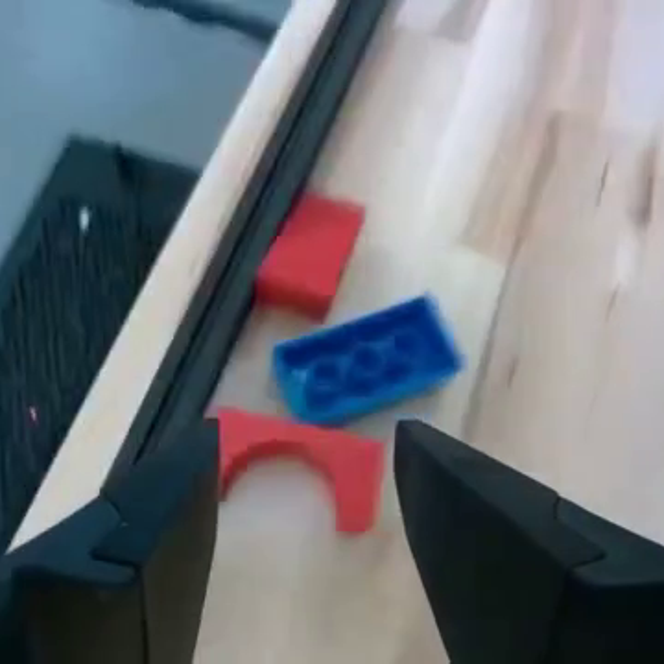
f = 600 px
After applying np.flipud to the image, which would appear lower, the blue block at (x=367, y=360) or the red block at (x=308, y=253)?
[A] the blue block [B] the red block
B

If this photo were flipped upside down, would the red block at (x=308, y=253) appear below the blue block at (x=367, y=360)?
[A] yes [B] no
A

